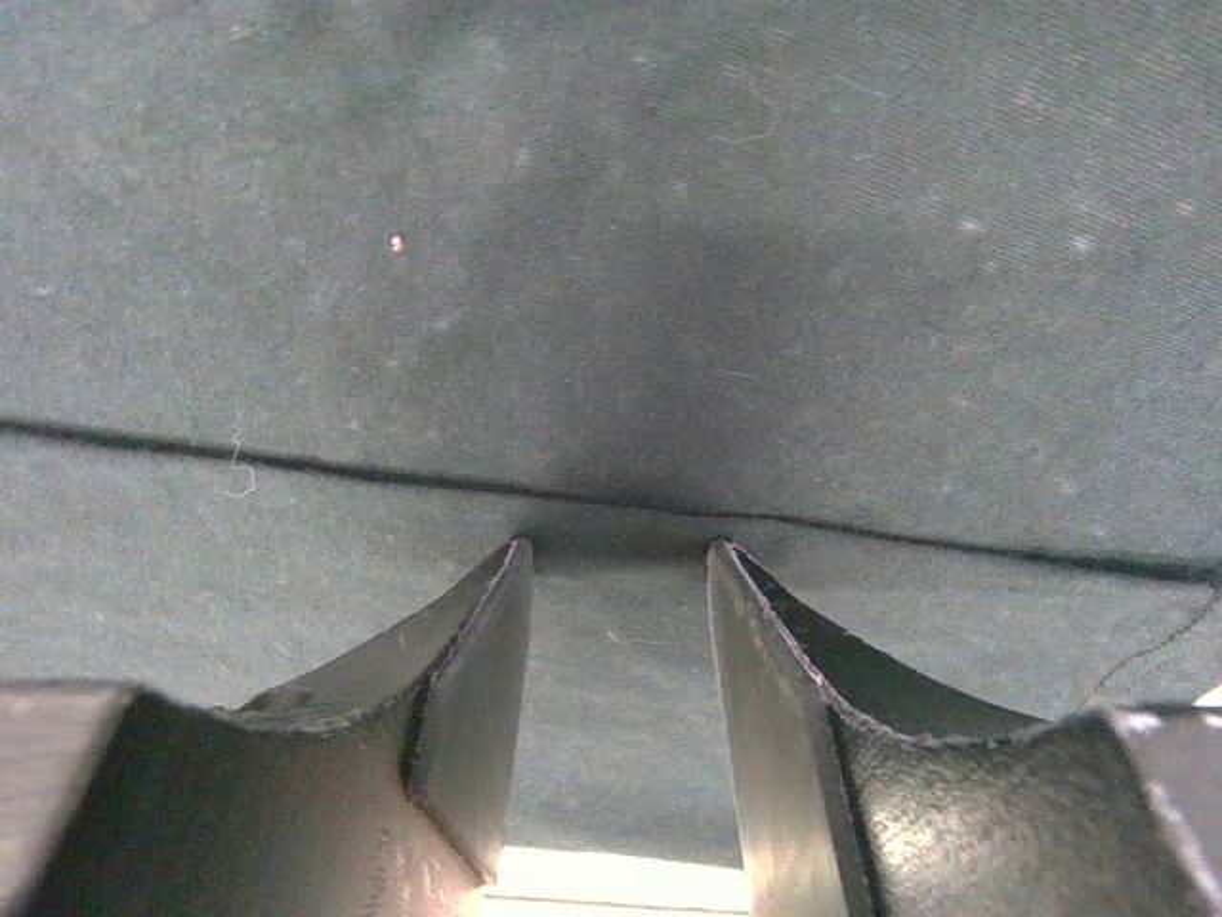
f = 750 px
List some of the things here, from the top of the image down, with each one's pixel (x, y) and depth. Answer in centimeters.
- dark gray fabric: [948, 270]; 11.1 cm
- dark gray fabric: [149, 570]; 16.7 cm

